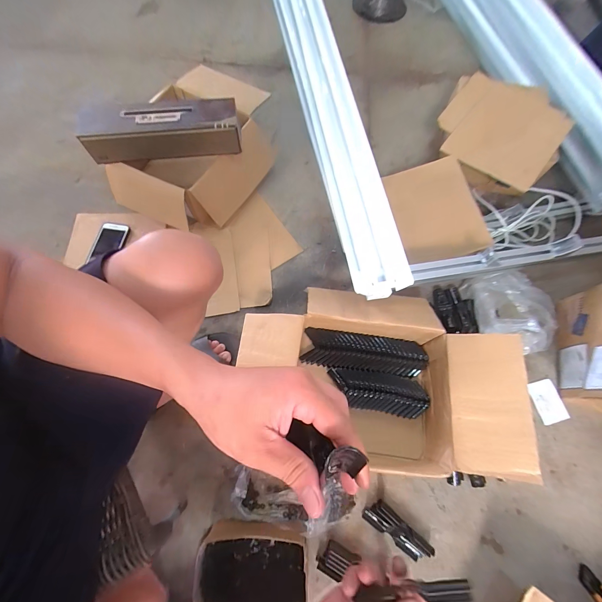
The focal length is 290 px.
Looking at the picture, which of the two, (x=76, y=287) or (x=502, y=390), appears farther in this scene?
(x=502, y=390)

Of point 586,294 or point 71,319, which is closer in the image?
point 71,319

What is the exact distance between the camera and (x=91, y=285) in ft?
1.01

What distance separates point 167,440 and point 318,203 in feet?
2.50

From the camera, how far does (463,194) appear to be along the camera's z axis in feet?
2.93

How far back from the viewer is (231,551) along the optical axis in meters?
0.59

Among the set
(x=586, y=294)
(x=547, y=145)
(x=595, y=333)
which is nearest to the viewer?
(x=595, y=333)

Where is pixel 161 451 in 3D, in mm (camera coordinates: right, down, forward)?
(-320, 346, 669)

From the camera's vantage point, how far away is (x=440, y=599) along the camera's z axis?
1.055 feet

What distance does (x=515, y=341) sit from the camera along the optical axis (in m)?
0.58

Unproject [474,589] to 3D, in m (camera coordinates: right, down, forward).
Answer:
(0.352, 0.583, 0.589)

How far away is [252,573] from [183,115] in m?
1.08

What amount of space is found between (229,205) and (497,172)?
852mm

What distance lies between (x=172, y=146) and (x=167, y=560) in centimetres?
94.9

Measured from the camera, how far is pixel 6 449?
35.2 cm

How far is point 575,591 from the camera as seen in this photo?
60.0cm

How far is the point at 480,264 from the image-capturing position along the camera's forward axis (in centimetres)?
69.8

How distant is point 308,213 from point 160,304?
0.65m

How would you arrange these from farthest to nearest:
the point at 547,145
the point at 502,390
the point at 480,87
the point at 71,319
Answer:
the point at 480,87 > the point at 547,145 > the point at 502,390 > the point at 71,319

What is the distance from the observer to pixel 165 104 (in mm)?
776

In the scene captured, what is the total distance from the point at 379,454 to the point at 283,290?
46.3 centimetres

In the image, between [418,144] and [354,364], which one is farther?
[418,144]

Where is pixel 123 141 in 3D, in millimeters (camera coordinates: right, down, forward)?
(-463, -418, 760)
